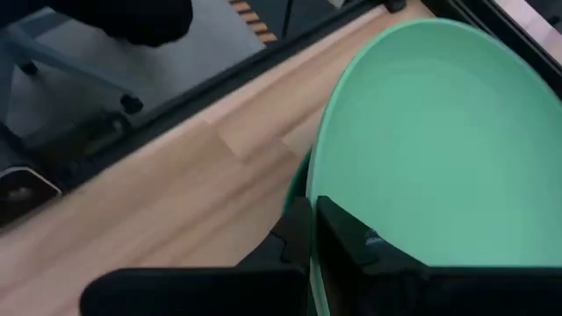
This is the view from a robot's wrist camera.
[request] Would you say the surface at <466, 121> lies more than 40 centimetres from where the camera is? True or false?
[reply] false
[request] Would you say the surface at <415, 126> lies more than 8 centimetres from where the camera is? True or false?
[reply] true
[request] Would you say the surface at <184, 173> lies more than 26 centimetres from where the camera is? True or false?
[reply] false
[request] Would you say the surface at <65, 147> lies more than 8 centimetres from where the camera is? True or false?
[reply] true
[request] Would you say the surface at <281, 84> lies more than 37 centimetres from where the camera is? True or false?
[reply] false
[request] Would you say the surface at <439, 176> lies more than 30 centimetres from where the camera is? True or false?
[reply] false
